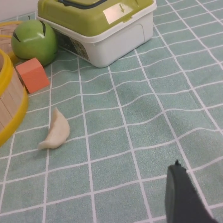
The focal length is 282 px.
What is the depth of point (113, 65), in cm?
43.9
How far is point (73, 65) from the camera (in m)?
0.468
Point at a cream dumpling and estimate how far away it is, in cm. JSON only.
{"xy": [56, 131], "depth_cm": 32.5}
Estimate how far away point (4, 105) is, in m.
0.359
